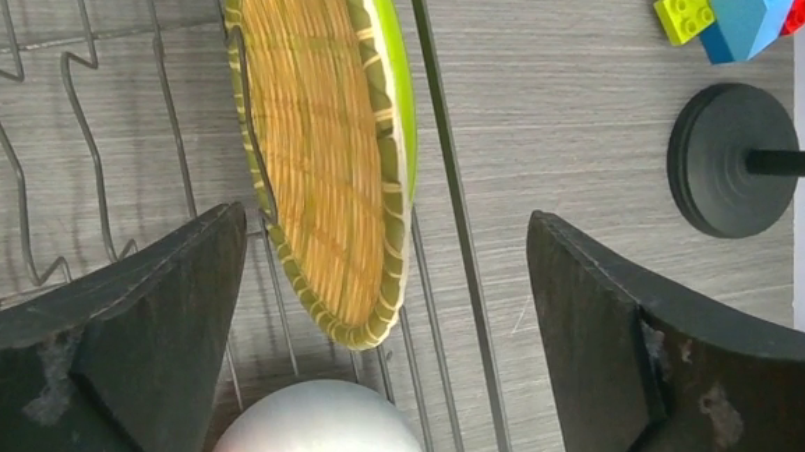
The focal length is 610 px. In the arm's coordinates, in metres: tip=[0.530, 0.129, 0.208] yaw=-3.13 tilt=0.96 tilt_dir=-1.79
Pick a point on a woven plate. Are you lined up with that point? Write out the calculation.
Woven plate: at (352, 282)
Where the gripper would land if it went straight down: (299, 199)
Error right in the image: about 0.010 m
Error up in the image: about -0.027 m
Image right, in the arm's axes = (cos(yaw), sin(yaw)) = (cos(-3.13), sin(-3.13)) = (-1.000, -0.012)
Image up, in the arm's axes = (-sin(yaw), cos(yaw)) = (0.012, -1.000)
Move = error right * image right + error up * image up = 0.010 * (-1.000, -0.012) + (-0.027) * (0.012, -1.000) = (-0.010, 0.027) m
New position = tip + move = (0.530, 0.129) + (-0.010, 0.027) = (0.520, 0.156) m
Distance to move = sqrt((-0.010)^2 + 0.027^2) = 0.029 m
Lined up (within 0.02 m)? 0.029 >= 0.02, so no
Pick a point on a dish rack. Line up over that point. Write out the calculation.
Dish rack: at (10, 18)
Where the gripper would land if it went straight down: (299, 199)
Error right in the image: about -0.130 m
Error up in the image: about 0.085 m
Image right, in the arm's axes = (cos(yaw), sin(yaw)) = (cos(-3.13), sin(-3.13)) = (-1.000, -0.012)
Image up, in the arm's axes = (-sin(yaw), cos(yaw)) = (0.012, -1.000)
Move = error right * image right + error up * image up = -0.130 * (-1.000, -0.012) + 0.085 * (0.012, -1.000) = (0.131, -0.083) m
New position = tip + move = (0.530, 0.129) + (0.131, -0.083) = (0.661, 0.046) m
Distance to move = sqrt(0.131^2 + (-0.083)^2) = 0.155 m
Lined up before the move (within 0.02 m)? 0.155 >= 0.02, so no
